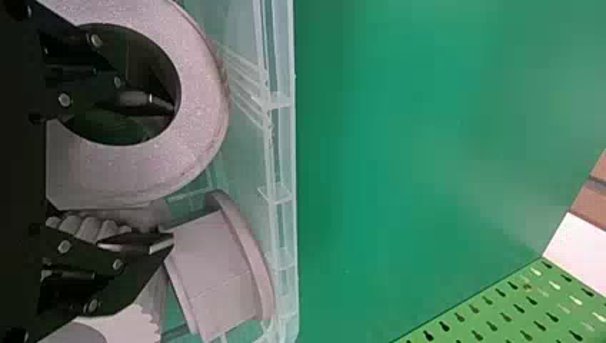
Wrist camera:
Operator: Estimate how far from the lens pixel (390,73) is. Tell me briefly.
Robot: Looks like 33.3 cm.
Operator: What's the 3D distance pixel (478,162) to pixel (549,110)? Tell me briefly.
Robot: Close to 16.5 cm.
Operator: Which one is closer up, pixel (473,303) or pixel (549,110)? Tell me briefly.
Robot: Pixel (549,110), it seems.
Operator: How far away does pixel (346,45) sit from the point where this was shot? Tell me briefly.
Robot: Pixel (346,45) sits about 29.4 cm away.
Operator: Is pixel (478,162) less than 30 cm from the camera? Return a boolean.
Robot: false
